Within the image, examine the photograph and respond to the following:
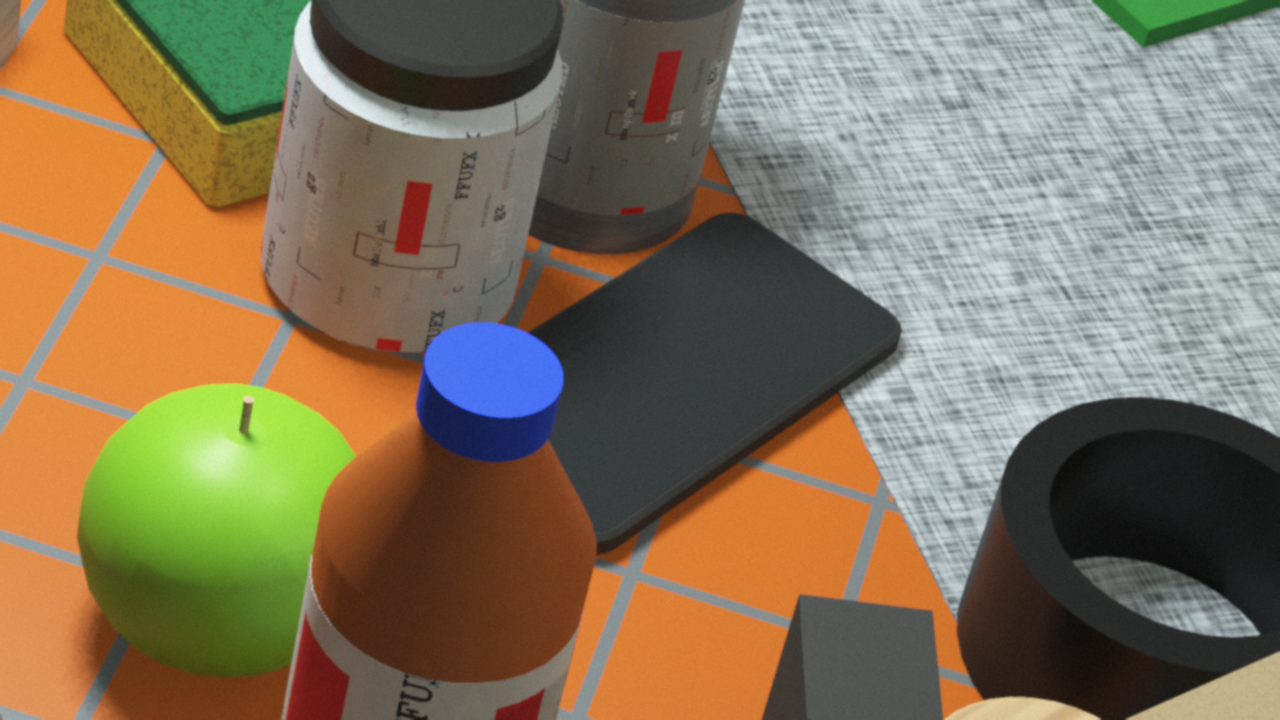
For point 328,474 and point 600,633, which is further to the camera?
point 600,633

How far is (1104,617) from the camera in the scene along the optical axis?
3.179 feet

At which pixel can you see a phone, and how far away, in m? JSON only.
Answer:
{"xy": [699, 366], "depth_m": 1.074}

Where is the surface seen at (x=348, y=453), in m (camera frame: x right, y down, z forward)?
(-0.072, 0.023, 0.950)

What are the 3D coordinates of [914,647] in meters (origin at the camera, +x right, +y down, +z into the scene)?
(0.067, 0.070, 0.948)

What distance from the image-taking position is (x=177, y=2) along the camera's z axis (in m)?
1.107

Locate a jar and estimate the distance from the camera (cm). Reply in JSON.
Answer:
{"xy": [409, 164], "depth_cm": 101.6}

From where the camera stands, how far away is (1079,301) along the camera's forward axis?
3.741 ft

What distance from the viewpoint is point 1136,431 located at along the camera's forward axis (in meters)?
1.026

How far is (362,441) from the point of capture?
1039mm

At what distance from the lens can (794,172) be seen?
116.1cm

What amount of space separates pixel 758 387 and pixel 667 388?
26mm

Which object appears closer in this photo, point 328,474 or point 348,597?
point 348,597

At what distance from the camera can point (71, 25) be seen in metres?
1.139

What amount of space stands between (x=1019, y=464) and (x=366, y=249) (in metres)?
0.184

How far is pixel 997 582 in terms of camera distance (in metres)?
0.994

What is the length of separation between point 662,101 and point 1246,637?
0.231 m

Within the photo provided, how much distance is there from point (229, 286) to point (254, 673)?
162mm
